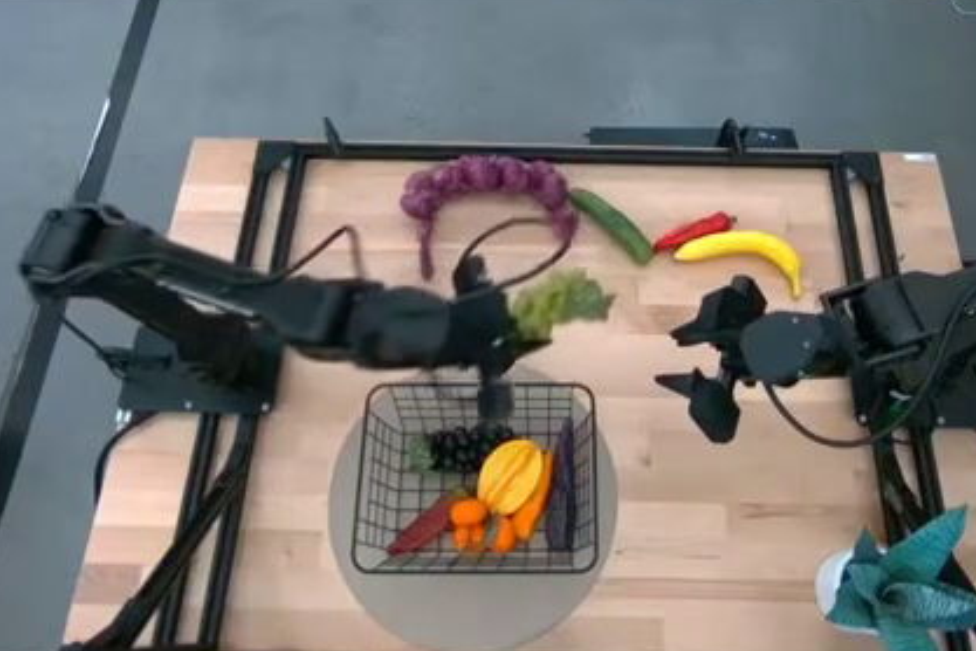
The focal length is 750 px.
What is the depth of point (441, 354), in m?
0.76
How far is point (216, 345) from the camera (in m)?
0.90
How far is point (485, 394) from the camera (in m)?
0.75
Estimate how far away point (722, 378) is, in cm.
77.3
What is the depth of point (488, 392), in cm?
75.0
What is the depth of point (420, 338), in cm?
66.7
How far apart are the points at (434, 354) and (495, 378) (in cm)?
6.6
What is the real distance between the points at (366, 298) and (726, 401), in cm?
36.8
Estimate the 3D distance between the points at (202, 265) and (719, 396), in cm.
50.5
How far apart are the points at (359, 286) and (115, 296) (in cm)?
25.3
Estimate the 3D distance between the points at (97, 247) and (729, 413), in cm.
63.4
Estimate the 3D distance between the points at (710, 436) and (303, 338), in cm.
41.0
